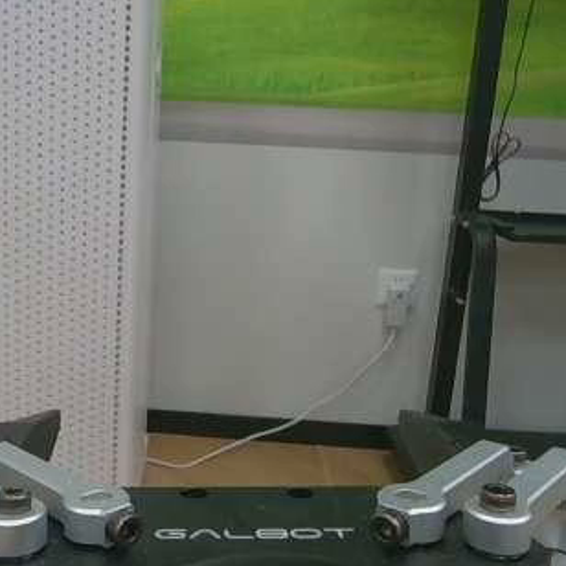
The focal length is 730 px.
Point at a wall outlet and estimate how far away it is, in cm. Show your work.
Pixel: (394, 283)
Edge pixels: (392, 326), (398, 268)
Size in pixels = √((398 - 392)² + (326 - 268)²) = 58 px
True size ≈ 13.0 cm
Distance = focal length × true size / size in pixels = 730 × 13.0 / 58 = 163.6 cm
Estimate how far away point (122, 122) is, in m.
1.042
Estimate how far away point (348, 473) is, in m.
1.590
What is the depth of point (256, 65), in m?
1.516
